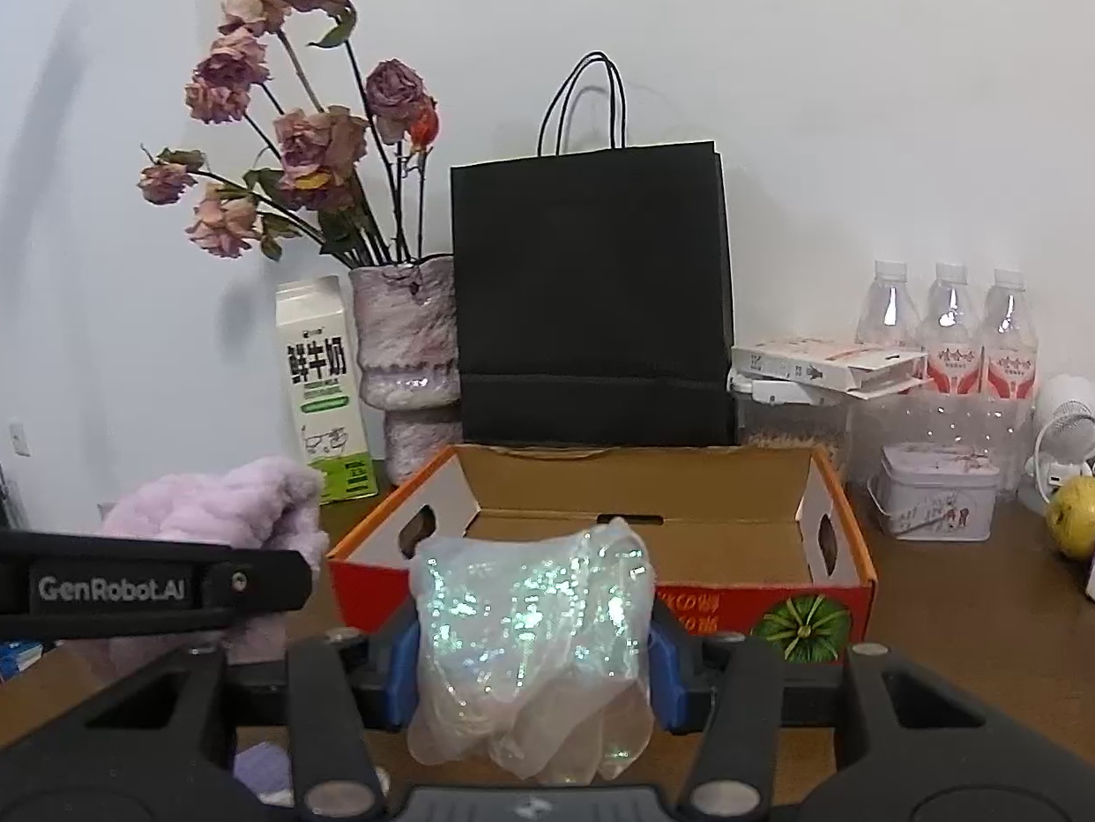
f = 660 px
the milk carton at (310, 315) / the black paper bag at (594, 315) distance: 28.3 cm.
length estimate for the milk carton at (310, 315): 23.1 cm.
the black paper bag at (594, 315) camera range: 55.7 cm.
